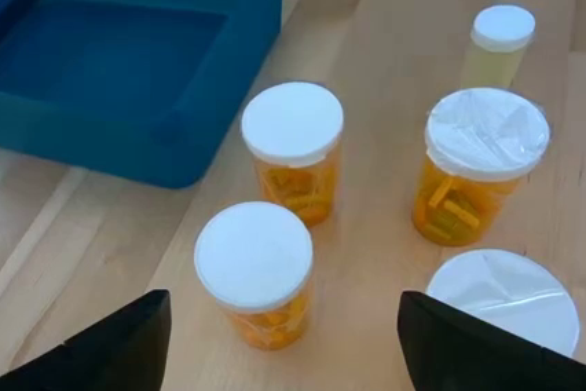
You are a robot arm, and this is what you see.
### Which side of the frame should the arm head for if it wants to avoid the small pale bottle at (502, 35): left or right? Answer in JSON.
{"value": "left"}

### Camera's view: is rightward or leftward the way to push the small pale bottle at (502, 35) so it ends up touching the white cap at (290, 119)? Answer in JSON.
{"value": "leftward"}

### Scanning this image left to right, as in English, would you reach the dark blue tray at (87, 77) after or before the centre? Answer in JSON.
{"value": "before"}

